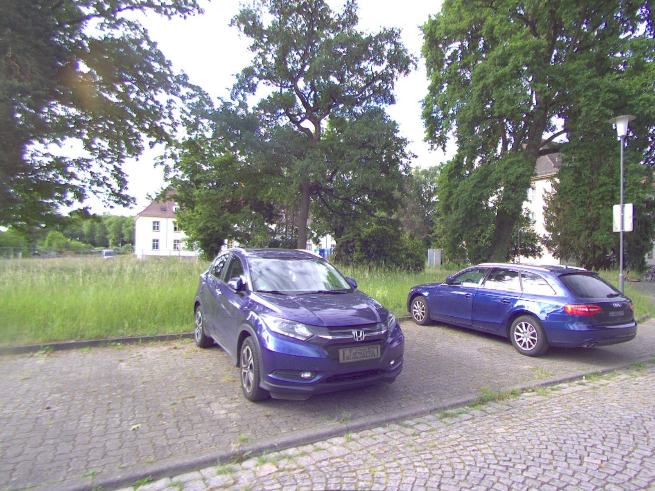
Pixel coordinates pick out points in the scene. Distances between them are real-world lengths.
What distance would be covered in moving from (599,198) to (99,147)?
27.9m

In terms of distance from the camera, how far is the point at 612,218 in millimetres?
11260

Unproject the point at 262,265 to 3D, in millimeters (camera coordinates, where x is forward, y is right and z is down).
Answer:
(7608, -1204, 366)

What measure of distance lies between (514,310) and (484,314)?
1.73 feet

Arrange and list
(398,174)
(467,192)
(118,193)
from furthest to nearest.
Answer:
1. (118,193)
2. (467,192)
3. (398,174)

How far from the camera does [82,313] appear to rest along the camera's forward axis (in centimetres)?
707

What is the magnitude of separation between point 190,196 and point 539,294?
152 ft

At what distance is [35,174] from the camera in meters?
23.2

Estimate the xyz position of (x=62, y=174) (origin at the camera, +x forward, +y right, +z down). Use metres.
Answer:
(25.37, -16.09, -4.18)

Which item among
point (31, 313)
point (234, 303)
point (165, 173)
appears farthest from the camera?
point (165, 173)

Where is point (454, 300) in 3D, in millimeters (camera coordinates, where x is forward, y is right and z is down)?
(7939, 2539, 1057)

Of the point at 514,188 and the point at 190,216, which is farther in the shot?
the point at 190,216

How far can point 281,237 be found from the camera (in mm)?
46647

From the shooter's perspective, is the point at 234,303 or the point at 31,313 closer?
the point at 234,303

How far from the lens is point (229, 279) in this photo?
495cm

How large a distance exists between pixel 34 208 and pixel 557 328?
2522cm

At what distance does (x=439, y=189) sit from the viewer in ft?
99.3

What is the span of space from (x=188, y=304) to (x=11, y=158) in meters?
16.6

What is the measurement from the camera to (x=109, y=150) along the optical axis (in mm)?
25617

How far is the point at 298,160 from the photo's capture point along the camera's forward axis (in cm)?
1849

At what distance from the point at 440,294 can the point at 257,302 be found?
16.2 feet

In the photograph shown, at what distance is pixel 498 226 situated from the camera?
984 inches

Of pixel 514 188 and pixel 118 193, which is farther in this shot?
pixel 118 193
